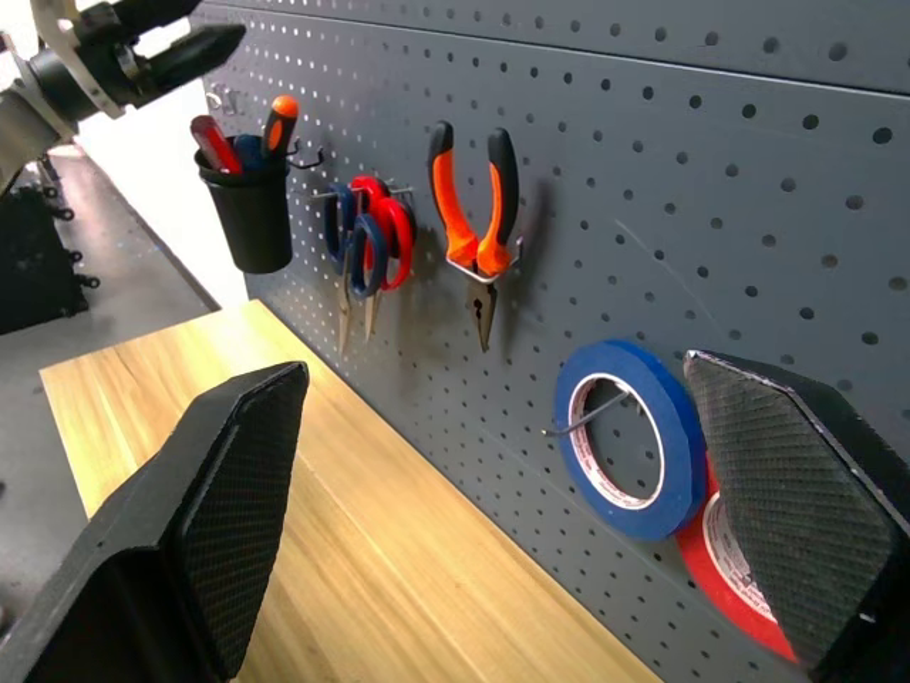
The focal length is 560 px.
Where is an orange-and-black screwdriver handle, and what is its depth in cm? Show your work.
Location: (494, 256)
Edges: (493, 275), (507, 131)
Size in pixels = sqrt((507 - 493)^2 + (275 - 131)^2) = 145 px
Real size ≈ 8.2 cm
Depth = focal length * real size / size in pixels = 560 * 8.2 / 145 = 31.7 cm
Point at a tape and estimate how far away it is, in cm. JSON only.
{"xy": [651, 518], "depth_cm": 29.6}
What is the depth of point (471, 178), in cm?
35.3
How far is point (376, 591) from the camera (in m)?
0.46
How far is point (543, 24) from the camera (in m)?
0.27
